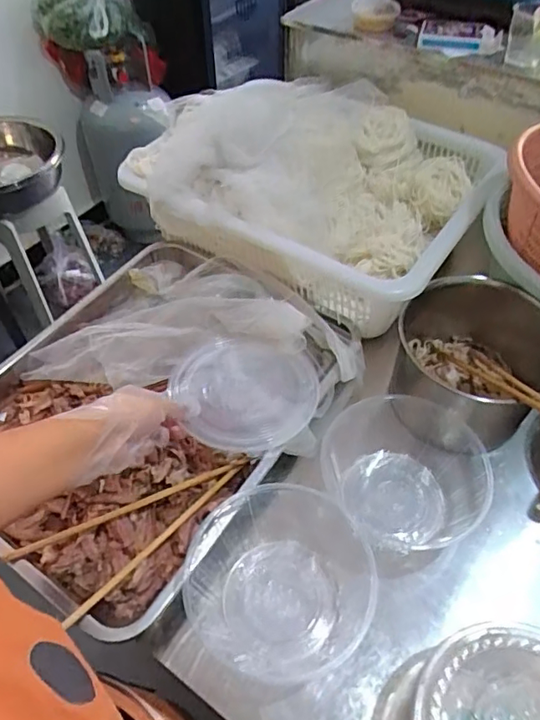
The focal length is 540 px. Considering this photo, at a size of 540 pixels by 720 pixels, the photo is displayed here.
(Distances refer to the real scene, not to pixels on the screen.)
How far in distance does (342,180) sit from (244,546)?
0.509 meters

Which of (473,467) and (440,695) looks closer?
(440,695)

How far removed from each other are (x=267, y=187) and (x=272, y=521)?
1.368 feet

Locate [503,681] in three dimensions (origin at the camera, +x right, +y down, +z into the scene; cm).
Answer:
(17.6, 24.3, 40.7)

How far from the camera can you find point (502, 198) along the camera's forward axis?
670 millimetres

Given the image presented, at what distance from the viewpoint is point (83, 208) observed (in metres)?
2.231

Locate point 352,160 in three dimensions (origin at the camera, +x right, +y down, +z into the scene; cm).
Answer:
(11.7, -28.4, 76.9)

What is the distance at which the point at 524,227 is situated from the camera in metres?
0.591

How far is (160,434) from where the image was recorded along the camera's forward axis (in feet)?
1.775

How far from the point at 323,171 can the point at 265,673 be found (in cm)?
61.1

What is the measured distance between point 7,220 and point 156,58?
121.5cm

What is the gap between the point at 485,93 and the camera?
0.809m

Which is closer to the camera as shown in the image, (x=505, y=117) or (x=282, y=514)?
(x=282, y=514)

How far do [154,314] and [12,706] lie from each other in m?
0.540

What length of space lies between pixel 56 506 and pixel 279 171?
0.492 metres

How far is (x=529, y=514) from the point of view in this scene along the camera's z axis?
0.567 metres

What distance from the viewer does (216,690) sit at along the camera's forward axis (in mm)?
470

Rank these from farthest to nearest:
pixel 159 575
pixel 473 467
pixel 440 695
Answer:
pixel 473 467 → pixel 159 575 → pixel 440 695

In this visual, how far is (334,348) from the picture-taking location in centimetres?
64.3

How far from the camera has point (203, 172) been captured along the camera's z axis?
70.6cm

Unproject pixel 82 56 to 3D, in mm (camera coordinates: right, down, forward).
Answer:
(-609, -986, 1753)

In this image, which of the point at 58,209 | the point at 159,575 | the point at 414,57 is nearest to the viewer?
the point at 159,575
